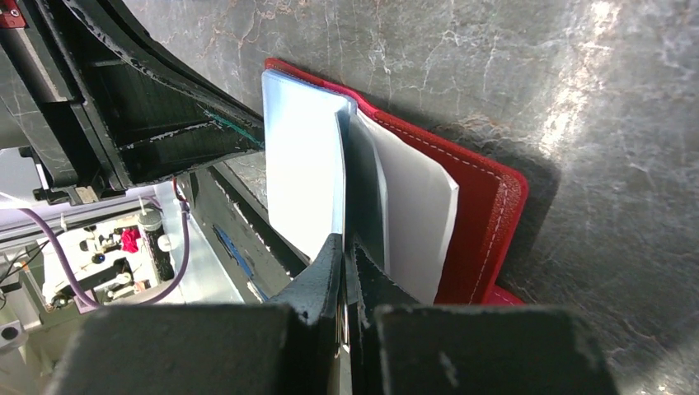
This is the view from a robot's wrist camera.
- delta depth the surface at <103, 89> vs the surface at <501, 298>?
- 0.051 metres
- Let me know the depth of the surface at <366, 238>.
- 0.146 metres
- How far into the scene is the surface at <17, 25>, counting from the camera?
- 0.129 metres
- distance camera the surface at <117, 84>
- 0.165 metres
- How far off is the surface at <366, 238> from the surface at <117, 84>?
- 0.136 metres
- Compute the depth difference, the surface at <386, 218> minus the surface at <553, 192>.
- 0.045 metres
